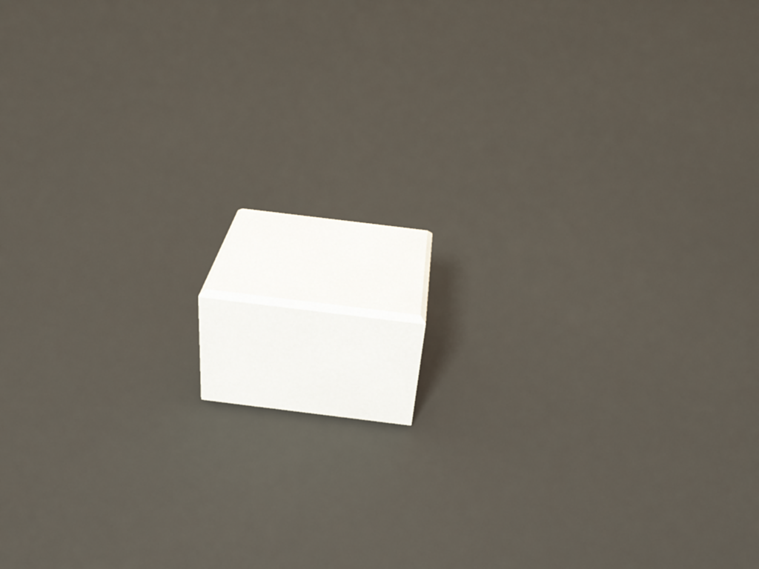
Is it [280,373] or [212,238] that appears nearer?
[280,373]

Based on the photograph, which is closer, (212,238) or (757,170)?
(212,238)

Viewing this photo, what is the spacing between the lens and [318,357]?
0.187 m

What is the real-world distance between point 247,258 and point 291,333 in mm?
20

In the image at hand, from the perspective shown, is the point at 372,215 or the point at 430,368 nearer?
the point at 430,368

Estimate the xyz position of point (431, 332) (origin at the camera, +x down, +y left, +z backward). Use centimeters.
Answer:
(1.2, -1.3, -22.6)

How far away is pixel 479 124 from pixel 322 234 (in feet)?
0.503

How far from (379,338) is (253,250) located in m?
0.035

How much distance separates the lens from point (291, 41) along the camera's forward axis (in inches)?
15.74

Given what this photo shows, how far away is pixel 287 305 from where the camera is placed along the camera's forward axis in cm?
18.1

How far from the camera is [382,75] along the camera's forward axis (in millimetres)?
374

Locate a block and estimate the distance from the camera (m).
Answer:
[316, 316], 0.181 m

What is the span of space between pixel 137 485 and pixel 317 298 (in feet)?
0.165

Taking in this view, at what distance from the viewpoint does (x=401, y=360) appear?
7.29 inches

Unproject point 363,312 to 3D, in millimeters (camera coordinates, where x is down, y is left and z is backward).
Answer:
(6, 3, -180)

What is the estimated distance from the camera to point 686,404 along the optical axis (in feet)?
0.691

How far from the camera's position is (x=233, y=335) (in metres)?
0.185

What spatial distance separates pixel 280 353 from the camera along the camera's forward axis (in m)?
0.187
